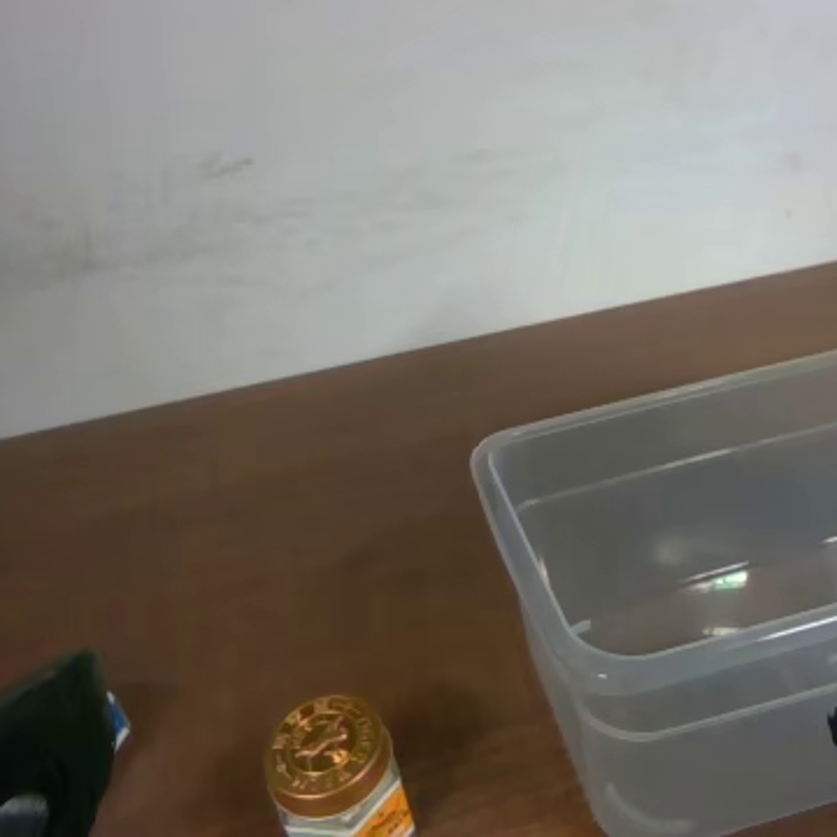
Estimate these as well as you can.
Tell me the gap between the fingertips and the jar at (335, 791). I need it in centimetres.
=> around 15.9 centimetres
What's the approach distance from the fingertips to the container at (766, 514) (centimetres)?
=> around 21.8 centimetres
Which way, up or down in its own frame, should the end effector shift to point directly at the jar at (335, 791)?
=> down
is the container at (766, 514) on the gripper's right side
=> yep
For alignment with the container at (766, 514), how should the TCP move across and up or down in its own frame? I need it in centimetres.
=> 12.9 centimetres right and 11.7 centimetres down
